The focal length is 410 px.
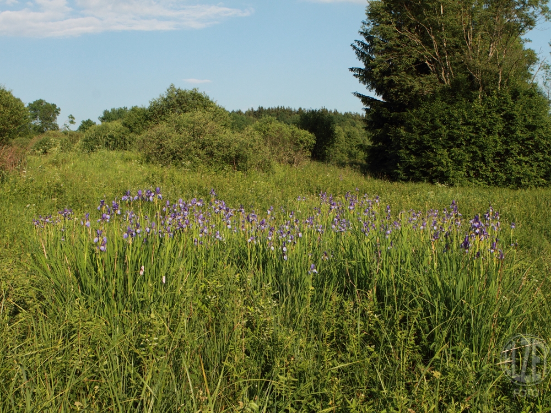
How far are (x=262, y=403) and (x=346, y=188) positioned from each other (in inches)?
411

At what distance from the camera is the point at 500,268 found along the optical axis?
8.92ft

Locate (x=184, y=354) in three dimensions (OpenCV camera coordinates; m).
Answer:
(-0.49, 0.80, 2.20)

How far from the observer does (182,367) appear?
2137 millimetres

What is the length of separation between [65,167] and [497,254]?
38.8ft

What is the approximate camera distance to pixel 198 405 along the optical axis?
198cm

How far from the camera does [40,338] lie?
2.38 m

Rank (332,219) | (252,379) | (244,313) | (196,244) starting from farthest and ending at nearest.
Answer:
(332,219), (196,244), (244,313), (252,379)

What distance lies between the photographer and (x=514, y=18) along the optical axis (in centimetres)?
1979

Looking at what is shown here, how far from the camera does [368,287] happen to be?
3.00 metres

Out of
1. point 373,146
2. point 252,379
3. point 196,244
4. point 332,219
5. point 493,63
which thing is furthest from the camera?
point 373,146

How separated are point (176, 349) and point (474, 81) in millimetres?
21343

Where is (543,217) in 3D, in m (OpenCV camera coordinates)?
(5.27, 0.21, 8.25)

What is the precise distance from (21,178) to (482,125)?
1585 cm

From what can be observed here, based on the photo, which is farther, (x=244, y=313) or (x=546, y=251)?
(x=546, y=251)

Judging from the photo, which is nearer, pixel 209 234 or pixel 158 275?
pixel 158 275

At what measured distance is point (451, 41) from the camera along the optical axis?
67.6ft

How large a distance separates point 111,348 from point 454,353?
6.28 feet

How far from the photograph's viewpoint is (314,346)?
236cm

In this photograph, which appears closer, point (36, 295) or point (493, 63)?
point (36, 295)

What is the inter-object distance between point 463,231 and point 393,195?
22.5 ft

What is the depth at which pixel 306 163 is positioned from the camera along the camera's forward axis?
19555mm

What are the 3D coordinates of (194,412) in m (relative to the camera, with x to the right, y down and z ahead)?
(-0.36, 0.91, 1.82)
